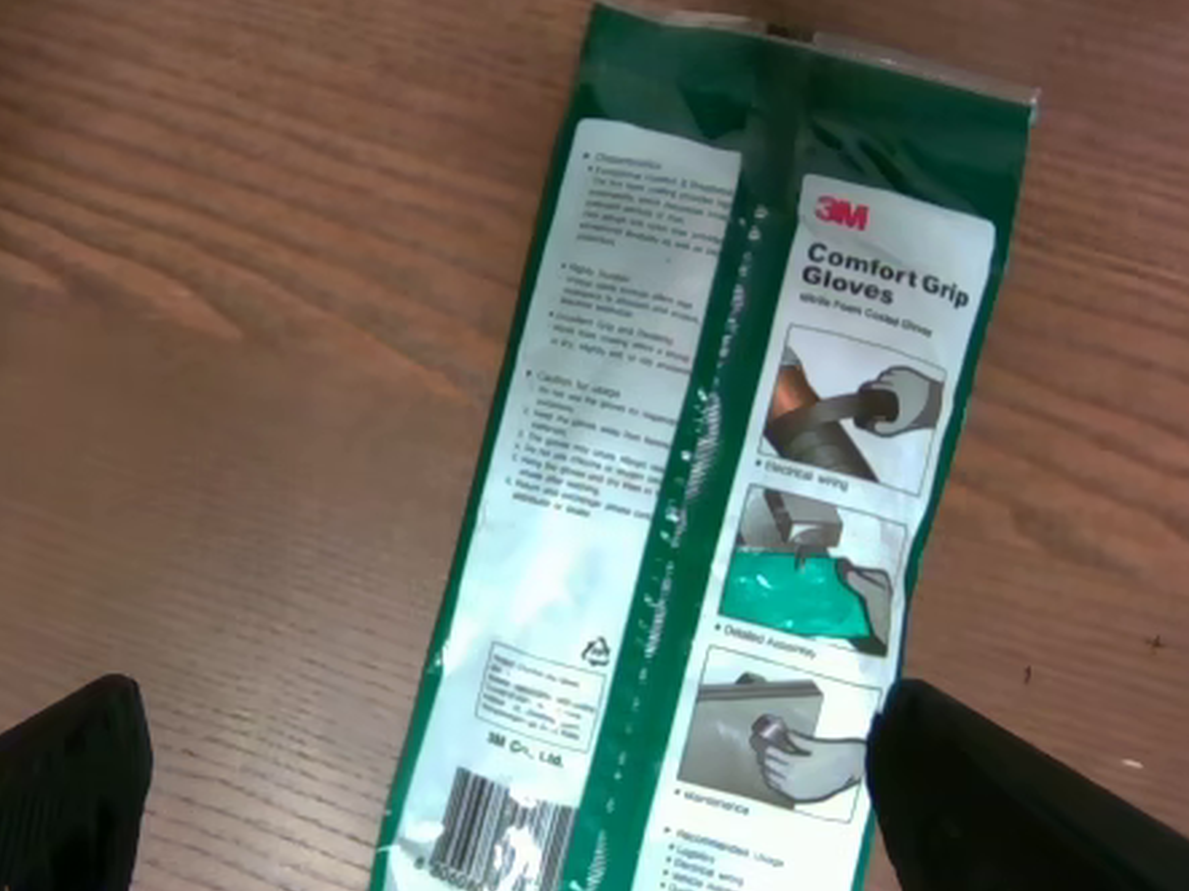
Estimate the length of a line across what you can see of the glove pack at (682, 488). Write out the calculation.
Actual size ≈ 12.9 cm
Endpoints: (484, 443), (921, 544)
Size in the image = √((921 − 484)² + (544 − 443)²) = 449 px
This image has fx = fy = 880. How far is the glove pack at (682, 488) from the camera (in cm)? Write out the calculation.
Depth = focal length × actual size ÷ size in the image = 880 × 12.9 ÷ 449 = 25.3 cm
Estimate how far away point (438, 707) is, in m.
0.255
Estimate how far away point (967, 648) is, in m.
0.257
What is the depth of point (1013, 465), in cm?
26.0
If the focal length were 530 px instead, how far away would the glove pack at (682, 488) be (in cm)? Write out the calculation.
Depth = focal length × actual size ÷ size in the image = 530 × 12.9 ÷ 449 = 15.2 cm
